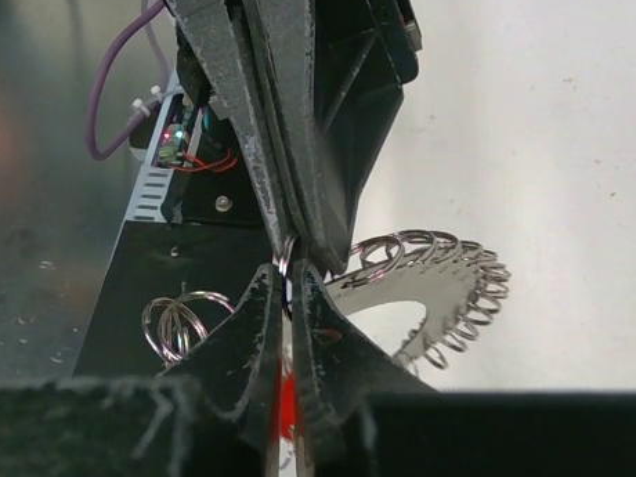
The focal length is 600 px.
depth of the surface at column 122, row 237
Answer: 0.482 m.
depth of the surface at column 506, row 260
Answer: 0.471 m.
depth of the surface at column 559, row 155
Answer: 0.526 m.
depth of the surface at column 582, row 190
Answer: 0.506 m.
